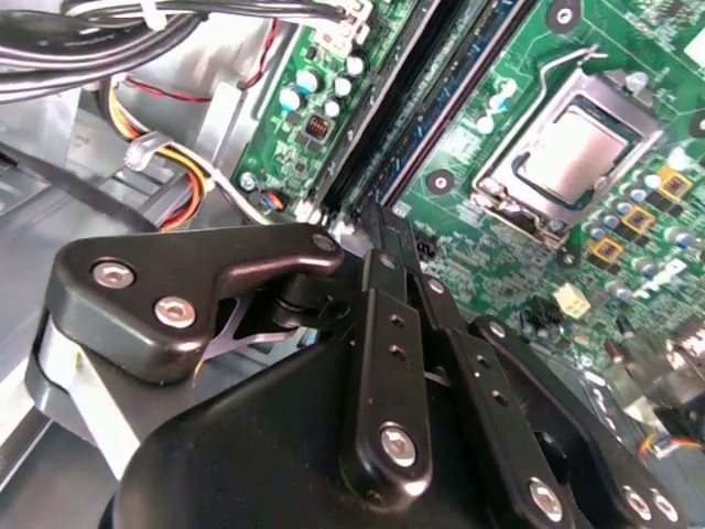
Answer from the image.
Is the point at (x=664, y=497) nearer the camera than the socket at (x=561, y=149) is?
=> Yes.
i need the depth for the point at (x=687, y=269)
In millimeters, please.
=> Around 210 millimeters.
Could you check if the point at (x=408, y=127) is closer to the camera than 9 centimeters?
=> No.
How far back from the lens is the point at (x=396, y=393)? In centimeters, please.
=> Around 8 centimeters.
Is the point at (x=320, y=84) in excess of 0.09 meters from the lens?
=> Yes.
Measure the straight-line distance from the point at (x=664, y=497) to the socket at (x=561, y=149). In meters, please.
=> Around 0.13 meters.
